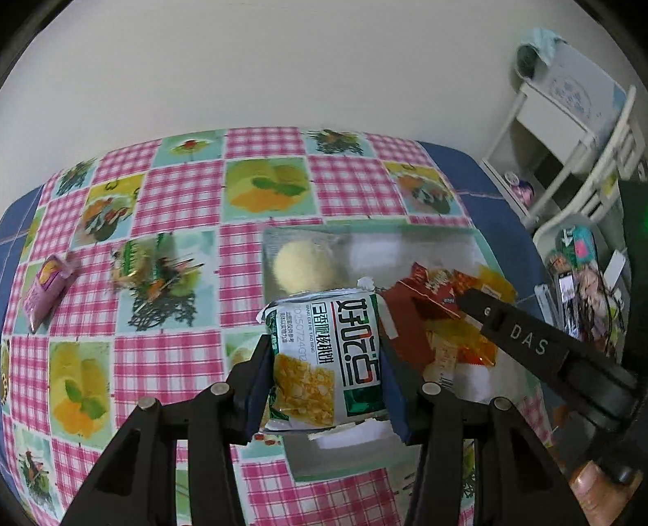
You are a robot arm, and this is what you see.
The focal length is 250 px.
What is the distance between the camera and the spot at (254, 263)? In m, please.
0.255 m
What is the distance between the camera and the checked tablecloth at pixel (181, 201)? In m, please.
0.278 m
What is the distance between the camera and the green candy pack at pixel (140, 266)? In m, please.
0.209 m
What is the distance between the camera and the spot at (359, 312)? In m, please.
0.111 m
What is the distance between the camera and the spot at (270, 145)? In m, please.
0.354 m
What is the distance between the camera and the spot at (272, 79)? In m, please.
0.319 m
